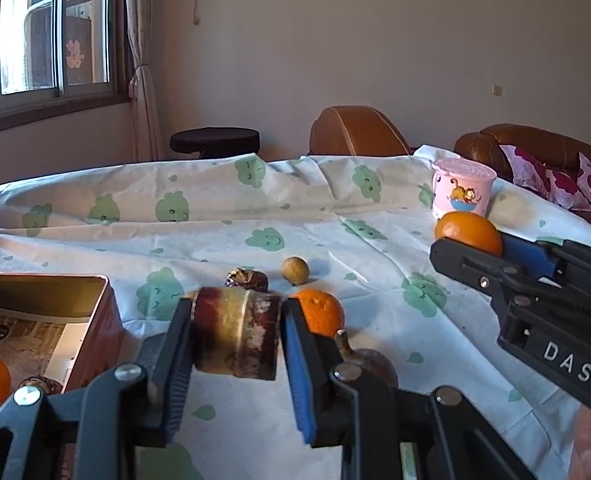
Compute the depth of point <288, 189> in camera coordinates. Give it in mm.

458 millimetres

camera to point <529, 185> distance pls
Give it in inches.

72.7 inches

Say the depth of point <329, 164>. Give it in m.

0.508 metres

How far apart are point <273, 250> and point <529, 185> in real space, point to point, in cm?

220.9 centimetres

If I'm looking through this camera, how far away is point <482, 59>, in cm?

221.0 centimetres

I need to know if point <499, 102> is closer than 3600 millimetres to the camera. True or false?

true

